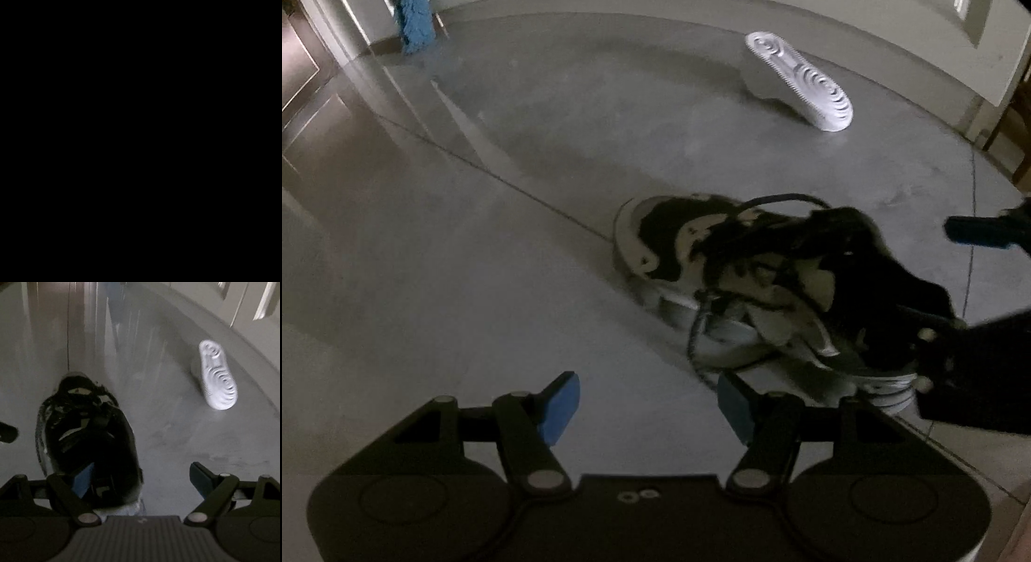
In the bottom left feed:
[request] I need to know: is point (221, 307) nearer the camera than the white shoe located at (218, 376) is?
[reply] no
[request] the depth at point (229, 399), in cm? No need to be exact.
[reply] about 30 cm
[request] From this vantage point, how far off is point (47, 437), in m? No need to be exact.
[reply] about 0.15 m
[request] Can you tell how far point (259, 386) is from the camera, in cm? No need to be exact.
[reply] about 39 cm
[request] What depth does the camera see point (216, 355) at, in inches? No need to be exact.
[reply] about 13 in
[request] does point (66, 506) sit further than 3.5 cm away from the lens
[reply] yes
